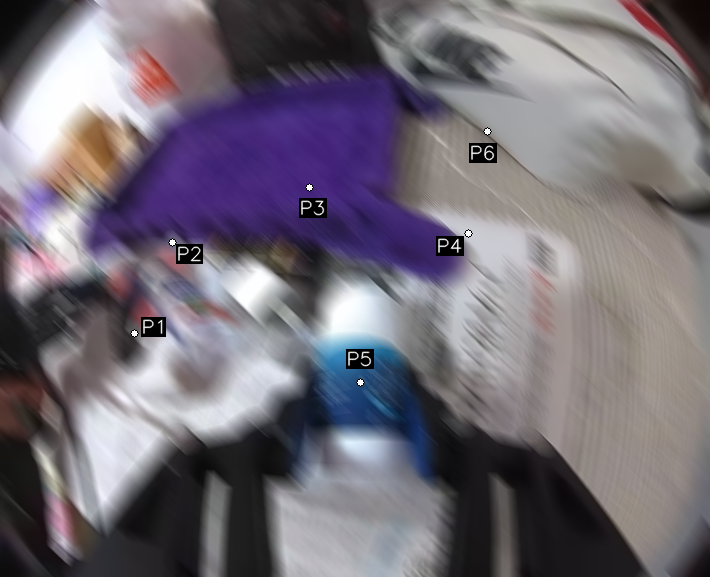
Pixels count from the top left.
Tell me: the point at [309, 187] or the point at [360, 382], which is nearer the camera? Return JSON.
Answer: {"result": "point at [360, 382]"}
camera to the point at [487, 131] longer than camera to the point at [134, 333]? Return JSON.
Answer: {"result": true}
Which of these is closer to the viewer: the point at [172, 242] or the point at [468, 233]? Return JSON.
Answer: {"result": "point at [468, 233]"}
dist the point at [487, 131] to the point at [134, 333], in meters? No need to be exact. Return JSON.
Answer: {"result_m": 0.35}
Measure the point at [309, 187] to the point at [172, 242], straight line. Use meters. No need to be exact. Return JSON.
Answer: {"result_m": 0.13}
